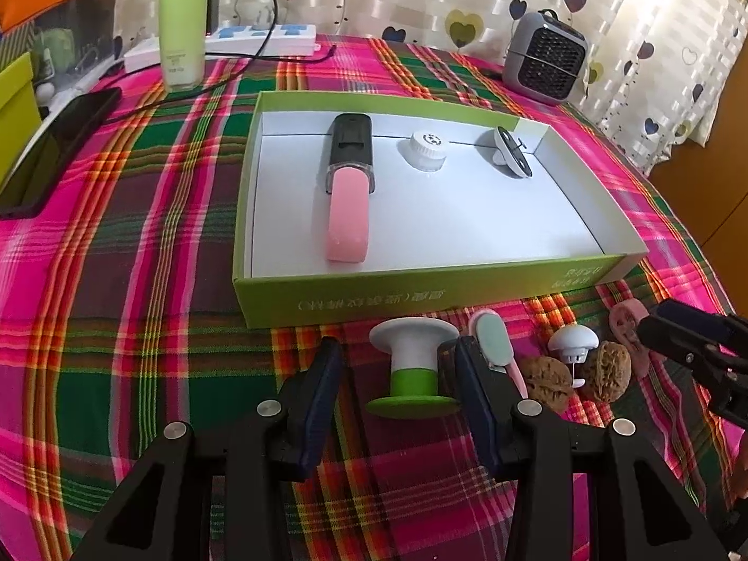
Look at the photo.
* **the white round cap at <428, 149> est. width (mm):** 25
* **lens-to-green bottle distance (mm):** 205
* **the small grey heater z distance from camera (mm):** 353
